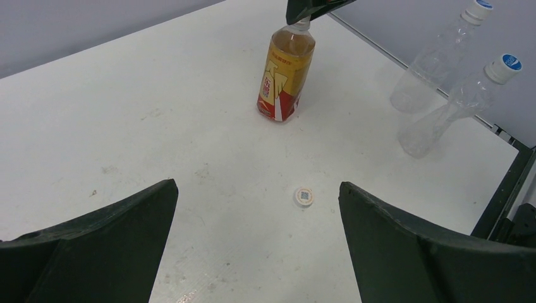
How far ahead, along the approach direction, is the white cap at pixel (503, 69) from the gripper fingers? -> Roughly 21.3 centimeters
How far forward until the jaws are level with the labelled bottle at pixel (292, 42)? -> Roughly 27.4 centimeters
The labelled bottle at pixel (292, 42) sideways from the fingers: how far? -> Right 3.8 centimeters
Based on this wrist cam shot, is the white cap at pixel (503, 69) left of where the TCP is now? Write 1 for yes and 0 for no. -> 0
